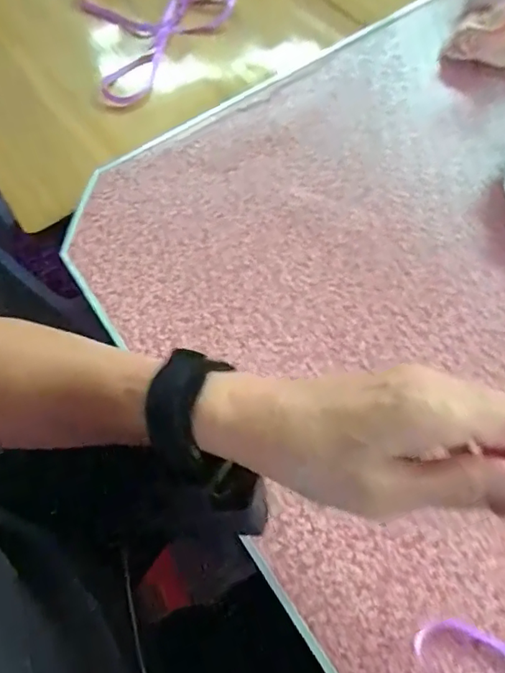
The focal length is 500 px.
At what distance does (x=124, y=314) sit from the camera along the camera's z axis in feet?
1.292

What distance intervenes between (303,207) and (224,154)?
9.5 centimetres

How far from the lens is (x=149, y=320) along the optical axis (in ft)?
1.290

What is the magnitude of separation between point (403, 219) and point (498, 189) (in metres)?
0.082

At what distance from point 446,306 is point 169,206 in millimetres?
247

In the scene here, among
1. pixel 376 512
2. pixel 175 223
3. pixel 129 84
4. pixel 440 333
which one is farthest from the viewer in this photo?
pixel 129 84

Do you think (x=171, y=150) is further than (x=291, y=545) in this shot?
Yes

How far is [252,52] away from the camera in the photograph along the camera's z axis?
2.413 feet

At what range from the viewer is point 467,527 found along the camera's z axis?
0.336 metres

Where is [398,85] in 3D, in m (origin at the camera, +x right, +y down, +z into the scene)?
(0.149, -0.257, 0.491)

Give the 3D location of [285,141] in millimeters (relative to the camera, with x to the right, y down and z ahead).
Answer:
(32, -187, 461)

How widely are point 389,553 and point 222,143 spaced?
14.32 inches

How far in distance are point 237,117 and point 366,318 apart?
0.241 meters

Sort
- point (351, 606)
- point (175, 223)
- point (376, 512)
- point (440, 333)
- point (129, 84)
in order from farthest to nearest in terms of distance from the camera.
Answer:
point (129, 84), point (175, 223), point (440, 333), point (351, 606), point (376, 512)

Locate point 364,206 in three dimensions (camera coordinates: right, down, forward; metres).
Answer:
(0.098, -0.117, 0.437)

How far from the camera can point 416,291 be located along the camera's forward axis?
0.400 m

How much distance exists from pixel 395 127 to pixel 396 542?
1.177ft

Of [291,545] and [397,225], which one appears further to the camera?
[397,225]

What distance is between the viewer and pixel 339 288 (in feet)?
1.314

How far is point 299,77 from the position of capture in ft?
1.613

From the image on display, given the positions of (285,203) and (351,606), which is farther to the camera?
(285,203)

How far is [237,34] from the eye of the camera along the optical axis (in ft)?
2.325

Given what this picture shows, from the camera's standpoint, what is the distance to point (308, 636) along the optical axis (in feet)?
1.023
